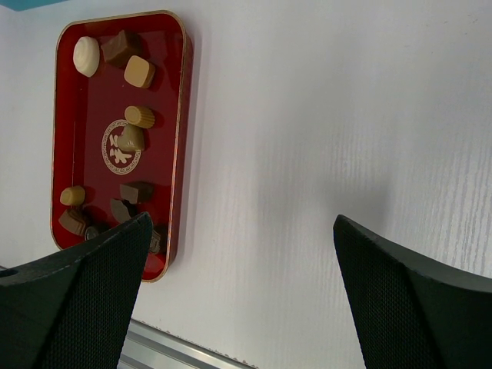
- How far ahead along the tool axis is the dark chocolate at pixel (137, 192) from the TCP?
1) 11 millimeters 2) 85 millimeters 3) 21 millimeters 4) 43 millimeters
- 2) 85 millimeters
- to reach the red tray at pixel (91, 104) do the jaws go right?
1) No 2) Yes
- 1) No
- What's the z-distance of the red tray at pixel (91, 104) from the camera?
1) 175 millimeters 2) 96 millimeters 3) 317 millimeters
- 3) 317 millimeters
